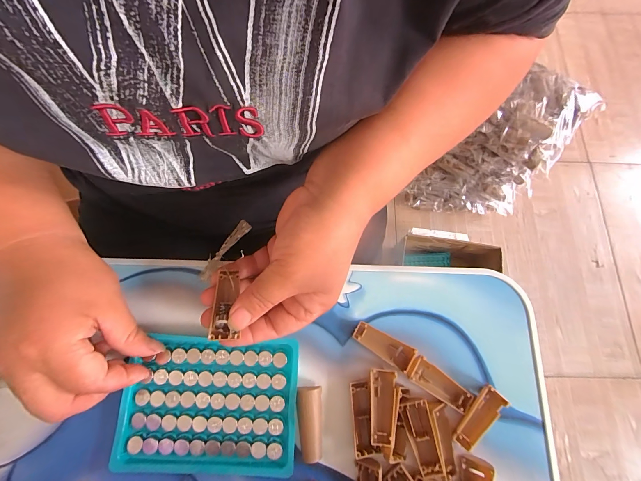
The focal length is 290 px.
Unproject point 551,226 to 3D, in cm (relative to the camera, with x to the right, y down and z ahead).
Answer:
(65.2, -3.9, 82.4)

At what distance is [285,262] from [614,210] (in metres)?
1.155

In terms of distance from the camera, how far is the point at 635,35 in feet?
3.533

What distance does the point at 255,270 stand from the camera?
0.235 m

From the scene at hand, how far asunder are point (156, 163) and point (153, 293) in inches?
4.63

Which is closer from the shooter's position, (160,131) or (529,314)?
(160,131)

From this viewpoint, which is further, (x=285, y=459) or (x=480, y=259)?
(x=480, y=259)

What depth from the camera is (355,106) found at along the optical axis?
17.5cm

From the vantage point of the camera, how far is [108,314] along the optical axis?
20.2cm

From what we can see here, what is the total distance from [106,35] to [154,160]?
0.075 metres

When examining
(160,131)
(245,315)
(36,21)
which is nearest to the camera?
(36,21)

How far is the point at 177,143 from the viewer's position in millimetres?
180

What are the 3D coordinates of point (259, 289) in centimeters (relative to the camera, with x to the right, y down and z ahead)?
(-4.0, 3.2, 19.1)

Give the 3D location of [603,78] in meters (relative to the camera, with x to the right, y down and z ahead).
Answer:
(0.910, -0.521, 0.937)

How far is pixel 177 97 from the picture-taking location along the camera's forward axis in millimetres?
151

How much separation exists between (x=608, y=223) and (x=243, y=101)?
112.7 centimetres

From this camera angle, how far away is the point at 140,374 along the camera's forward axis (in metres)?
0.215

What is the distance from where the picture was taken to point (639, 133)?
0.936m

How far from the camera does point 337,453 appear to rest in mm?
224

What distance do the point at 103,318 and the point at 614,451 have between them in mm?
1132

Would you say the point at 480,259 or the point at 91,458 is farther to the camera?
the point at 480,259

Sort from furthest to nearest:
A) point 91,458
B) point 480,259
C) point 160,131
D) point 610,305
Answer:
point 610,305 > point 480,259 > point 91,458 > point 160,131

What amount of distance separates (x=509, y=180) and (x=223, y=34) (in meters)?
0.712
